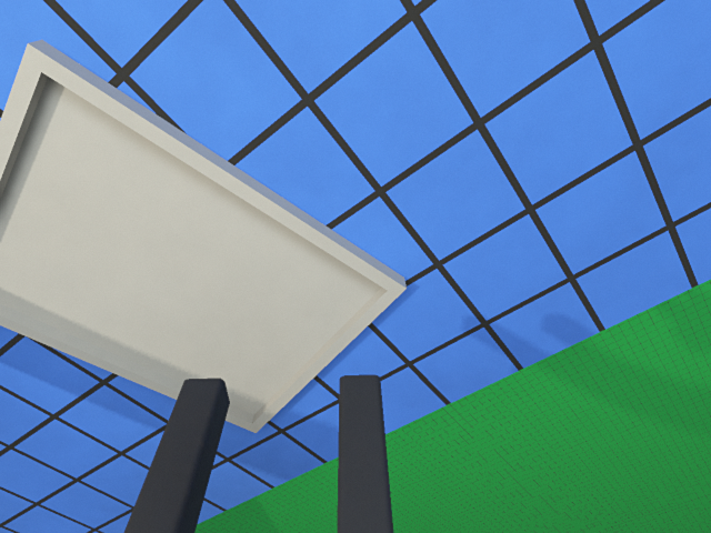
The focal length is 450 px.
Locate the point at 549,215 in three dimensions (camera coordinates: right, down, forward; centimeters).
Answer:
(10.4, -2.7, 24.3)

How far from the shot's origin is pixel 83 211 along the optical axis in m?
0.231

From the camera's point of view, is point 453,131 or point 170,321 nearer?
point 453,131

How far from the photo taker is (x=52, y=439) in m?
0.338

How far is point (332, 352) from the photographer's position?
0.920 ft

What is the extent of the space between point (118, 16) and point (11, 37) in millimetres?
47

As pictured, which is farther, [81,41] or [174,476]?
[81,41]

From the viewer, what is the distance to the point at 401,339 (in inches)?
11.43

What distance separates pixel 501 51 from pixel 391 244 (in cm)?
10.7

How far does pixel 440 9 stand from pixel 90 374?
0.982ft

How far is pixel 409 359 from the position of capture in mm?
301

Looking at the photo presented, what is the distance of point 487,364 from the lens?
30.5 centimetres

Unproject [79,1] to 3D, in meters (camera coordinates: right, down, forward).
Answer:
(-0.111, -0.107, 0.182)

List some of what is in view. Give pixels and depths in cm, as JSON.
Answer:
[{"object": "tray", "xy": [164, 250], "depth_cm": 24.5}]

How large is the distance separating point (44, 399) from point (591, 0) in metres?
0.393

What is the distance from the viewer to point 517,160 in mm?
225

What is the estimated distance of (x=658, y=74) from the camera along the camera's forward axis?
204mm

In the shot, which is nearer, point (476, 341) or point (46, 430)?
point (476, 341)
